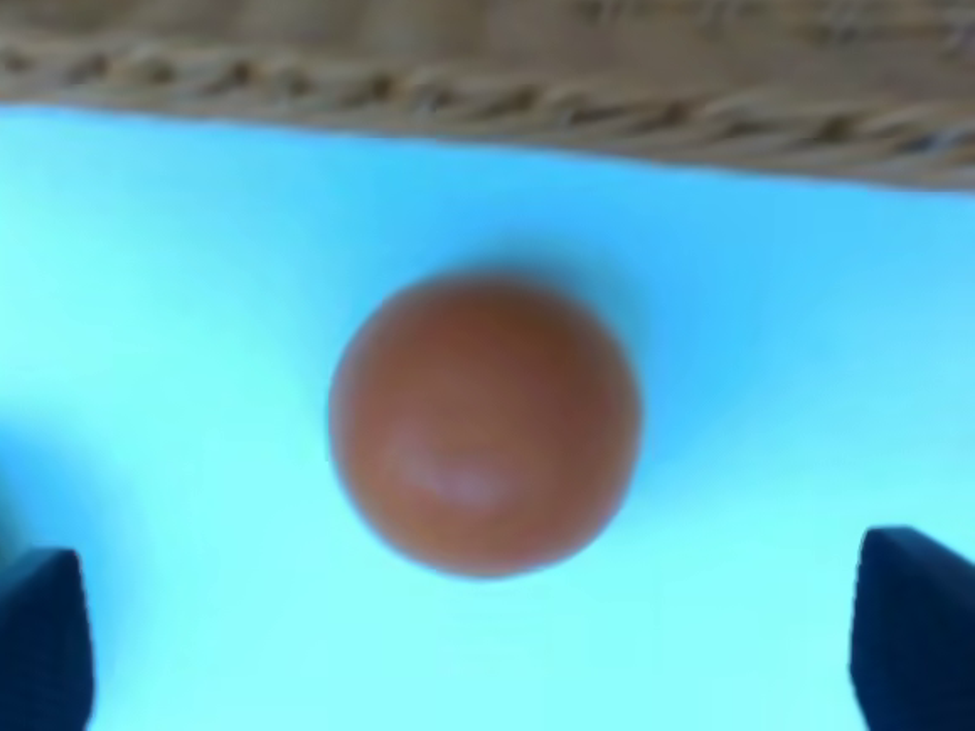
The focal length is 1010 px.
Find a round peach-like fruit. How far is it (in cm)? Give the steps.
Position in the image: (485, 421)
Endpoints: (330, 425), (639, 425)
Span in the image = 639 - 330 = 309 px
Physical span ≈ 6.4 cm
Distance = focal length * physical span / span in the image = 1010 * 6.4 / 309 = 20.9 cm
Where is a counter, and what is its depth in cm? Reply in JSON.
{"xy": [152, 295], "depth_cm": 24.4}
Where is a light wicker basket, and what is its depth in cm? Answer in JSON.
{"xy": [436, 83], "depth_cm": 17.0}
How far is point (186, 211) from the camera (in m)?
0.243
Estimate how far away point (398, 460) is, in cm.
19.7
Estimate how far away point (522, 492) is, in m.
0.191
